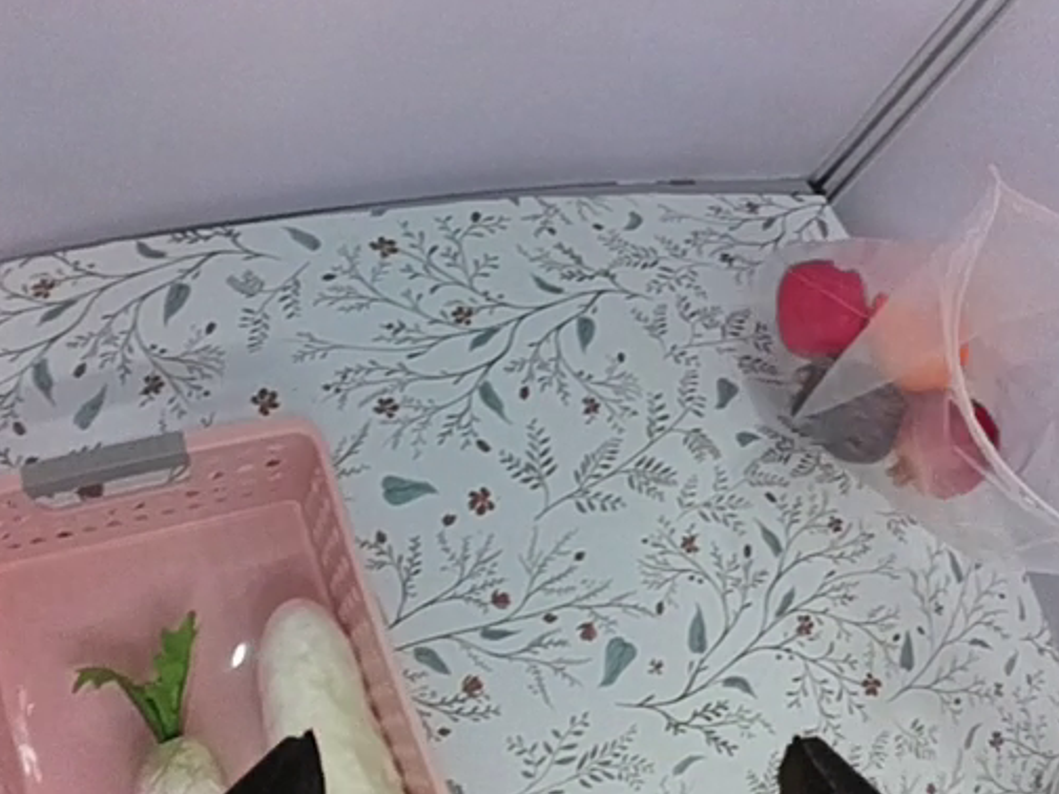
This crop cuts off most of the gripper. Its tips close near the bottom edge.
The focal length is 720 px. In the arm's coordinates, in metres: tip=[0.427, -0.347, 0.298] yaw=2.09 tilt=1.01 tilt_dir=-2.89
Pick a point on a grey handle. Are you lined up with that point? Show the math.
Grey handle: pixel (45, 477)
Where the gripper would land if lowered straight down: (348, 771)
Gap right in the picture ~ -0.153 m
Gap up in the picture ~ 0.103 m
Picture right, in the arm's axes = (cos(yaw), sin(yaw)) = (cos(2.09), sin(2.09)) = (-0.496, 0.868)
Picture up, in the arm's axes = (-sin(yaw), cos(yaw)) = (-0.868, -0.496)
Move = gap right * picture right + gap up * picture up = -0.153 * (-0.496, 0.868) + 0.103 * (-0.868, -0.496) = (-0.014, -0.184) m
Goal = tip + move = (0.427, -0.347) + (-0.014, -0.184) = (0.413, -0.531) m
Length of the move = sqrt((-0.014)**2 + (-0.184)**2) = 0.185 m
Lined up (within 0.02 m)? 0.185 >= 0.02, so no
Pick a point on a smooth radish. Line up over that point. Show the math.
Smooth radish: pixel (181, 780)
Where the gripper would land if lowered straight down: (348, 771)
Gap right in the picture ~ -0.074 m
Gap up in the picture ~ -0.014 m
Picture right, in the arm's axes = (cos(yaw), sin(yaw)) = (cos(2.09), sin(2.09)) = (-0.496, 0.868)
Picture up, in the arm's axes = (-sin(yaw), cos(yaw)) = (-0.868, -0.496)
Move = gap right * picture right + gap up * picture up = -0.074 * (-0.496, 0.868) + (-0.014) * (-0.868, -0.496) = (0.049, -0.057) m
Goal = tip + move = (0.427, -0.347) + (0.049, -0.057) = (0.476, -0.404) m
Length of the move = sqrt(0.049**2 + (-0.057)**2) = 0.075 m
Lined up before moving (within 0.02 m)? 0.075 >= 0.02, so no
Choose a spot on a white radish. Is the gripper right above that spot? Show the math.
White radish: pixel (312, 687)
Where the gripper would land if lowered straight down: (348, 771)
Gap right in the picture ~ -0.019 m
Gap up in the picture ~ 0.036 m
Picture right, in the arm's axes = (cos(yaw), sin(yaw)) = (cos(2.09), sin(2.09)) = (-0.496, 0.868)
Picture up, in the arm's axes = (-sin(yaw), cos(yaw)) = (-0.868, -0.496)
Move = gap right * picture right + gap up * picture up = -0.019 * (-0.496, 0.868) + 0.036 * (-0.868, -0.496) = (-0.022, -0.034) m
Goal = tip + move = (0.427, -0.347) + (-0.022, -0.034) = (0.405, -0.381) m
Length of the move = sqrt((-0.022)**2 + (-0.034)**2) = 0.040 m
Lined up (within 0.02 m)? 0.040 >= 0.02, so no
